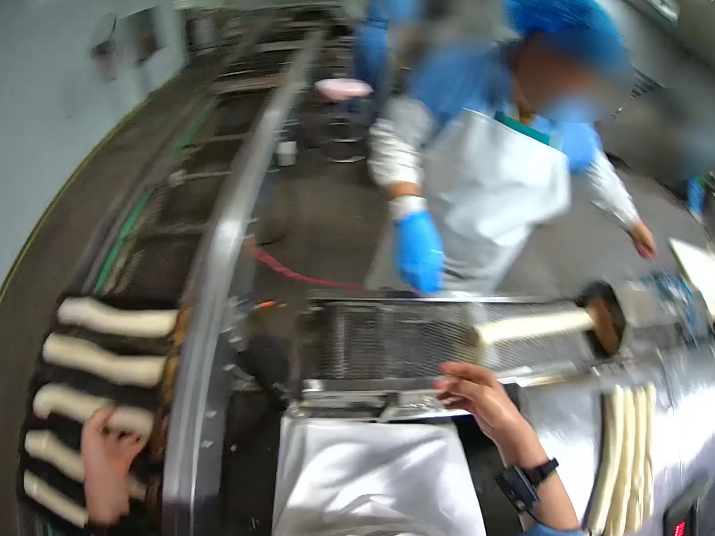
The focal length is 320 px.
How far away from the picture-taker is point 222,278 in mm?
624

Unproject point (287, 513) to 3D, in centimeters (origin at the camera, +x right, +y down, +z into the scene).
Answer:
(-12.4, 44.7, 43.3)

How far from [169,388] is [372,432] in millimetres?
439

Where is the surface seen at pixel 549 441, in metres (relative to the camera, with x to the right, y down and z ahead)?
(0.399, 0.354, 0.485)

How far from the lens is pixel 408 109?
0.593m

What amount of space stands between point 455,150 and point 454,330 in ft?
1.179

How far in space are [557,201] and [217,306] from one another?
772mm

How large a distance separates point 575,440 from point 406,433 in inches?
15.64

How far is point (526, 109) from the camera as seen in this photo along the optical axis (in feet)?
1.649

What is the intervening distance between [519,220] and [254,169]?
0.726m

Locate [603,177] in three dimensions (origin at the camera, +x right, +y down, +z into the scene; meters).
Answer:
(0.648, -0.242, 0.612)

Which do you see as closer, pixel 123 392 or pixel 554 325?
pixel 123 392

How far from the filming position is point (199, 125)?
138.3 centimetres

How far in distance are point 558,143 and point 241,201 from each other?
2.573 feet

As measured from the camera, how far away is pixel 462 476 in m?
0.542

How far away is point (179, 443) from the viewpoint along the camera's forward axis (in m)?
0.406

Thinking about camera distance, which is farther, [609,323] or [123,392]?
[609,323]

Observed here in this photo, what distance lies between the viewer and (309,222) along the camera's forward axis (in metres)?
1.543

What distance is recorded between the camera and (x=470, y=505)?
46.9cm

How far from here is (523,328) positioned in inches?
25.09
